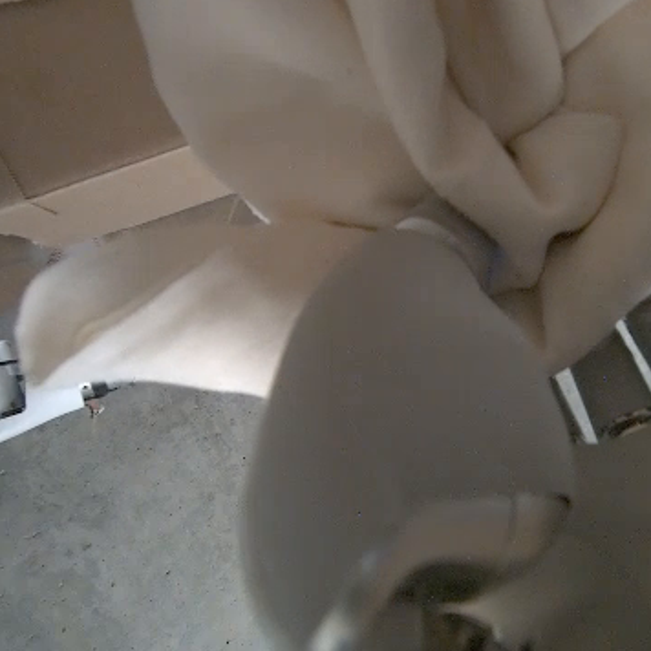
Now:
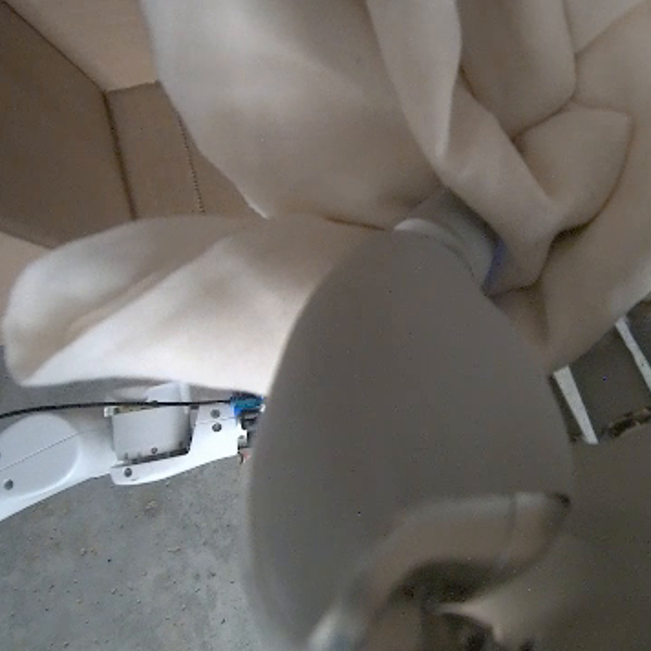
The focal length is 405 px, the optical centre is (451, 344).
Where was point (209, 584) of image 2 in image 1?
[86, 556]
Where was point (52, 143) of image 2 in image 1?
out of view
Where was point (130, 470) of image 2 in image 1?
out of view
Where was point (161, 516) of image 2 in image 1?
[6, 506]
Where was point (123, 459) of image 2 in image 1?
out of view
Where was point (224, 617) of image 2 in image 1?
[112, 580]
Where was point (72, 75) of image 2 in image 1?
out of view
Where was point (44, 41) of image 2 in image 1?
out of view
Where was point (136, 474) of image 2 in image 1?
out of view
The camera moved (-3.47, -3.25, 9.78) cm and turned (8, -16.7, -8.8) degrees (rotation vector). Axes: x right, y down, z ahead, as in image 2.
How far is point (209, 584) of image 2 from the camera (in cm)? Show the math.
Same point in image 1: (86, 556)
Lens distortion: small, but non-square pixels can throw off triangulation
Estimated depth ≈ 72.6 cm
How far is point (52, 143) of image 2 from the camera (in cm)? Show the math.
Same point in image 1: out of view, so can't triangulate
Estimated depth ≈ 16.7 cm
